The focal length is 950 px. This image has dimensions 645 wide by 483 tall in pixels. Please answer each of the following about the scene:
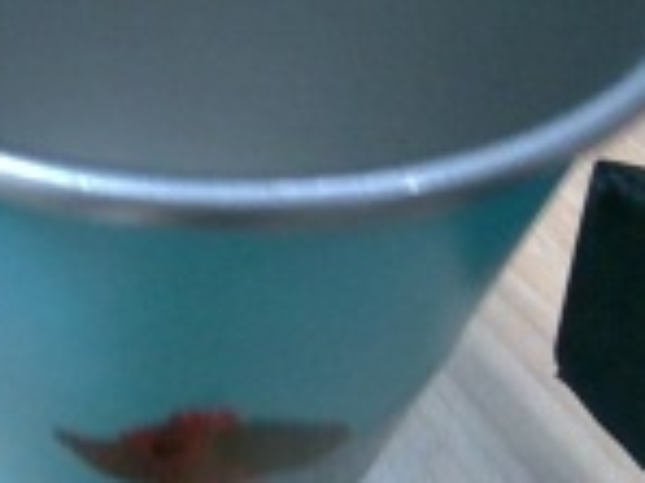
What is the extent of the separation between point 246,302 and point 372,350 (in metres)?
0.02

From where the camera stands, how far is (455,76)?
4.85 inches

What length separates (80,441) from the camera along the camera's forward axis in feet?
0.30

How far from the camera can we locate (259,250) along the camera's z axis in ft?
0.23

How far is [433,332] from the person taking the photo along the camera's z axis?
89 mm

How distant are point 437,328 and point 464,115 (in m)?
0.04

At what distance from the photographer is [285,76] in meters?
0.14

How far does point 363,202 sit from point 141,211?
0.050 feet

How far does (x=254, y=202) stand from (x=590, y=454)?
136mm

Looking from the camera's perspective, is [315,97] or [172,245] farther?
[315,97]

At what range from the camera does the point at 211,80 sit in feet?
0.46

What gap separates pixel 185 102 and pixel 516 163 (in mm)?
76

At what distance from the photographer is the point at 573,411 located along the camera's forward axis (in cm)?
18.9

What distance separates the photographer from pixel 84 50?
127 mm

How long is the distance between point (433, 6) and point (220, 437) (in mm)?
64

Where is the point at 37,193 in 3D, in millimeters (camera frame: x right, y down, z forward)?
(-19, -3, 63)

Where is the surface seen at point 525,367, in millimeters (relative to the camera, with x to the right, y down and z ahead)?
(36, 23, 194)

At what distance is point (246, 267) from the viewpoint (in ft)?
0.23

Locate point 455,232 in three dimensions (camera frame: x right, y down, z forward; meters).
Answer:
(0.010, -0.001, 0.078)

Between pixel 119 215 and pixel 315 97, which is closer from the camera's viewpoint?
pixel 119 215
